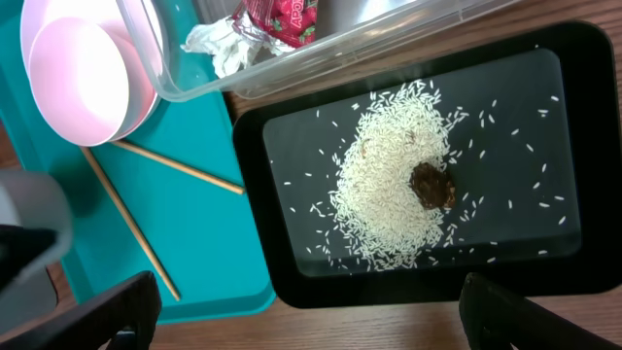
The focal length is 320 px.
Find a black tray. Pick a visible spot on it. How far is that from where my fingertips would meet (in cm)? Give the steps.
Where the fingertips would meet: pixel (307, 289), depth ≈ 9.5 cm
Black tray: pixel (569, 62), depth ≈ 22.4 cm
Forward = object depth - fingertip depth = 22.4 - 9.5 = 12.9 cm
Right of the fingertips ≈ 18.8 cm
Down from the fingertips ≈ -11.5 cm
Straight-line distance = √(forward² + right² + down²) = √(12.9² + 18.8² + (-11.5)²) = 25.5 cm
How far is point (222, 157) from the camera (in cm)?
32.7
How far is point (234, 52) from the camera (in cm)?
25.2
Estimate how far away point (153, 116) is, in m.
0.341
